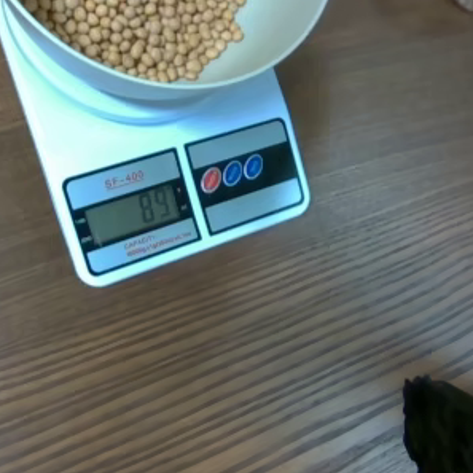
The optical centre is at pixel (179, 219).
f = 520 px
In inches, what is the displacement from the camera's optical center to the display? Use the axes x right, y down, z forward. (-1.0, -0.1, 11.5)
